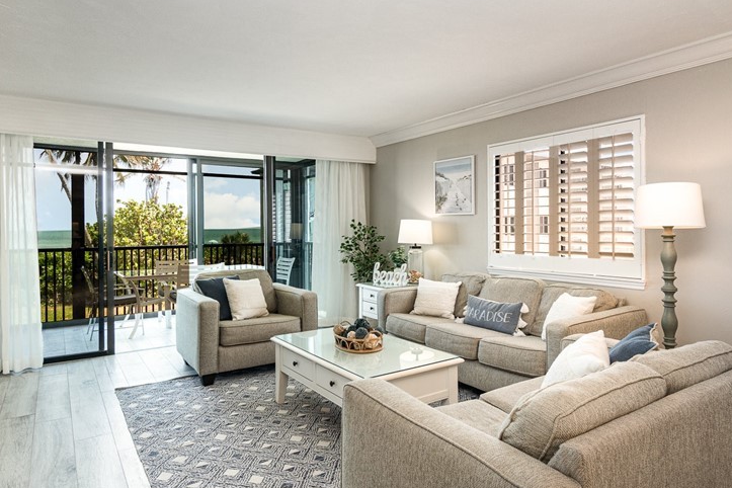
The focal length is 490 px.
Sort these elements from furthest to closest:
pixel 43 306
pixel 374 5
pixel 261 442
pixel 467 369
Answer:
pixel 43 306
pixel 467 369
pixel 261 442
pixel 374 5

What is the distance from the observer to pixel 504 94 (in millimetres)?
4160

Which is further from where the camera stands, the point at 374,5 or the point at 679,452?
the point at 374,5

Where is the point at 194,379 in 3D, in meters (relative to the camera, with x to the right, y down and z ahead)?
(-1.41, 1.12, 4.25)

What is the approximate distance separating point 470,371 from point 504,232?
4.75 feet

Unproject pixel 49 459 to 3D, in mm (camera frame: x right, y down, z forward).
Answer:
(-1732, 1181, 2895)

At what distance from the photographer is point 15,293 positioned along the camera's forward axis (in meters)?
4.61

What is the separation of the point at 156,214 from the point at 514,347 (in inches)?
208

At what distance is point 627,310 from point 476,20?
2.15 meters

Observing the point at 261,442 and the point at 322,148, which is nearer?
the point at 261,442

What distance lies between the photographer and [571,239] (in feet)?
12.6

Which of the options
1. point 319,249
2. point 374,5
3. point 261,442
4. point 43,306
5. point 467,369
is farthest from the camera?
point 319,249

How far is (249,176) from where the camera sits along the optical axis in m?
6.36

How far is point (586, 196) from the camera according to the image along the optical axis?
3697 millimetres

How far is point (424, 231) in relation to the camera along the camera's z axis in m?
5.09

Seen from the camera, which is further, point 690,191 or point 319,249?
point 319,249

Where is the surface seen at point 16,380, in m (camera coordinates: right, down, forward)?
(-2.89, 1.13, 4.38)

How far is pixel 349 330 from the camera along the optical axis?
327 centimetres

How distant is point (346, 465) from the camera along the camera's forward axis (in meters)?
1.80

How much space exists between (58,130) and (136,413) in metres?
2.73

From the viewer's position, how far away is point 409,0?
7.90 feet

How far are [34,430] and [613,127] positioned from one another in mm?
4409

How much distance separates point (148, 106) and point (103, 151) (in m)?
0.75
